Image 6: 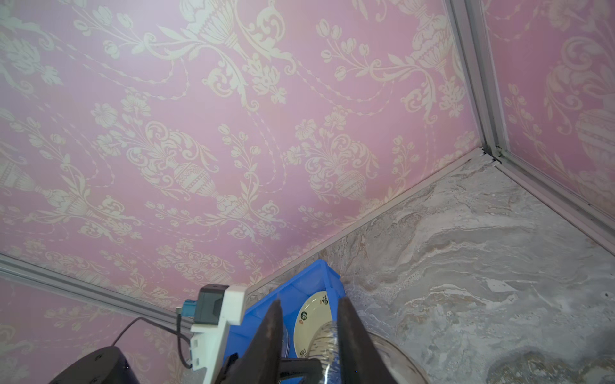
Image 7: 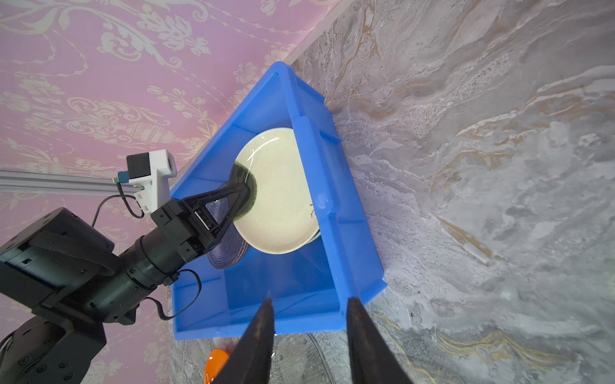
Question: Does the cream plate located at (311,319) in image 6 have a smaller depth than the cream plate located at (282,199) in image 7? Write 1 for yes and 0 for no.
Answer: 0

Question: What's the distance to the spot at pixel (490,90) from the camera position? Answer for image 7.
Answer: approximately 188 millimetres

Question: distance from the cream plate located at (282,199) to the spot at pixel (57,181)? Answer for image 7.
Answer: approximately 726 millimetres

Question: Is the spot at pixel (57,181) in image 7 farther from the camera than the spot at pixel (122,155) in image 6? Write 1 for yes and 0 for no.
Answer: 1

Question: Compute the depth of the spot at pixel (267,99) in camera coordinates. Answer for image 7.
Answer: approximately 262 millimetres

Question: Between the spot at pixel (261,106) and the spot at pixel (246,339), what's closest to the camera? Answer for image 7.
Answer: the spot at pixel (246,339)

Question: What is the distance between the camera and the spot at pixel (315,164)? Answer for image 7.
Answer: approximately 185 millimetres

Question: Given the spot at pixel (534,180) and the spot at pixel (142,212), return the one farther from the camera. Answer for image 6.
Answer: the spot at pixel (142,212)

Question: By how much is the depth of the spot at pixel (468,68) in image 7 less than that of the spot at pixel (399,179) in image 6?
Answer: 378 millimetres

